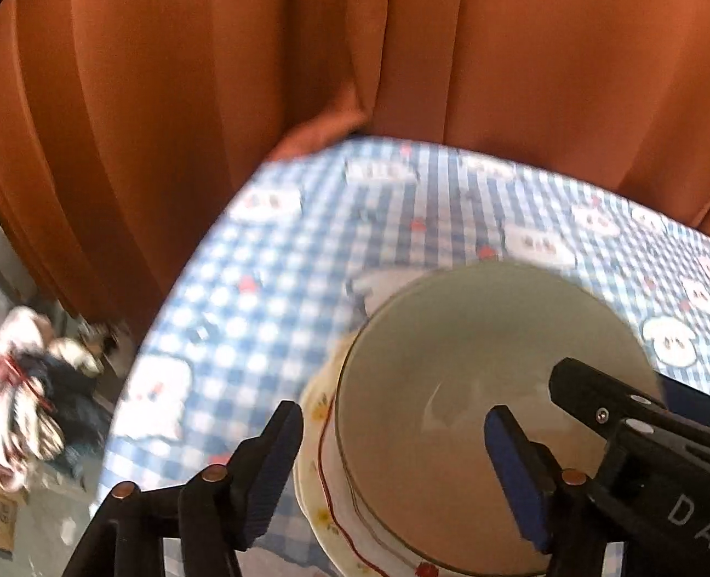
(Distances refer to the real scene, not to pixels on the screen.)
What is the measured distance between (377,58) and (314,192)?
0.21 m

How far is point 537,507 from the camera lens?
5.9cm

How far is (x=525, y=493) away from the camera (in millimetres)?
66

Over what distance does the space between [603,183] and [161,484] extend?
0.75 metres

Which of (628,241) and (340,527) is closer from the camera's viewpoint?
(340,527)

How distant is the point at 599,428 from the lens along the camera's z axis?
8.0cm

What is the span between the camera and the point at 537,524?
2.21 inches

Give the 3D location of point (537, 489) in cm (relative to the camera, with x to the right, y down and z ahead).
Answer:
(4.3, 4.8, 6.2)

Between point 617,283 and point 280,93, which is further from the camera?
point 280,93

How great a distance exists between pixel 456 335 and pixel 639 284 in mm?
381

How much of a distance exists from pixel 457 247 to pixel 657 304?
0.967ft

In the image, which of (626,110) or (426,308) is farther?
(626,110)

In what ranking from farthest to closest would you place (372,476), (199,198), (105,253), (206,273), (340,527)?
(105,253), (199,198), (206,273), (340,527), (372,476)

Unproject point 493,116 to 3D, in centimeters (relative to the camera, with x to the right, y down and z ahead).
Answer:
(20.9, -27.8, 45.2)

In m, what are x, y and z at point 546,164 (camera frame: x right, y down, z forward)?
(0.325, -0.227, 0.493)

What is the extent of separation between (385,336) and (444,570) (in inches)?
4.93

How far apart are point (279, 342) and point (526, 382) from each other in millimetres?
194

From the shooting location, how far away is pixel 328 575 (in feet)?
0.51

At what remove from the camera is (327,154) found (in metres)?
0.49

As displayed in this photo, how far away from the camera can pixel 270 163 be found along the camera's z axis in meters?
0.47

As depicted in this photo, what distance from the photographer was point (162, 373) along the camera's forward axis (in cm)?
24.8

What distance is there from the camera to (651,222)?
0.45 m

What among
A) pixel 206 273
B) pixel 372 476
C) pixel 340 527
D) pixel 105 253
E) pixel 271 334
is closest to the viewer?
pixel 372 476
